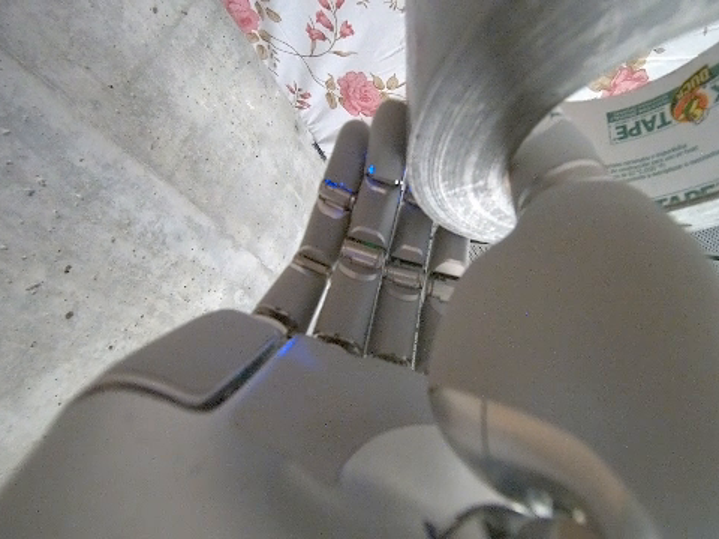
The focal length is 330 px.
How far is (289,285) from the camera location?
11.6 centimetres

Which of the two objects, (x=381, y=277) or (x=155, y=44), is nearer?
(x=381, y=277)

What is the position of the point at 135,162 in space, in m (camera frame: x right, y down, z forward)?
(-0.326, -0.146, 0.555)

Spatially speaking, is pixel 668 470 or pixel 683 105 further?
pixel 683 105

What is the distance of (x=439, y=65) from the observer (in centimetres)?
6.3

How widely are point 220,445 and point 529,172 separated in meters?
0.08

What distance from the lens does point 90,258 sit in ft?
1.68

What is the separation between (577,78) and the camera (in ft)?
0.20

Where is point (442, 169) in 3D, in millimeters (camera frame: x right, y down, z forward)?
(23, -24, 87)

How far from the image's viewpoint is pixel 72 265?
0.49 meters

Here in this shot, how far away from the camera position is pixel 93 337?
0.52m

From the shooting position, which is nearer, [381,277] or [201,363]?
[201,363]

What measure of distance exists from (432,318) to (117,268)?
0.56 m

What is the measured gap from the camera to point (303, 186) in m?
0.94

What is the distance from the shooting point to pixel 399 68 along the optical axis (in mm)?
504

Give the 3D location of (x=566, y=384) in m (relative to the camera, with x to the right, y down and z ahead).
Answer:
(0.028, 0.014, 0.041)

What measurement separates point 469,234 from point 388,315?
1.61 inches

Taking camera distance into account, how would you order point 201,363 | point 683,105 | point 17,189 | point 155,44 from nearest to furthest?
point 201,363, point 683,105, point 17,189, point 155,44

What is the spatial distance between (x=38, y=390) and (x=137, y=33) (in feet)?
1.53

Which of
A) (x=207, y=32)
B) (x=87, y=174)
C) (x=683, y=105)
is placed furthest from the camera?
(x=207, y=32)

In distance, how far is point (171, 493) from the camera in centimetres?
4.7

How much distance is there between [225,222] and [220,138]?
0.15m

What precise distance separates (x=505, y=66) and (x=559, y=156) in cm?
2.9
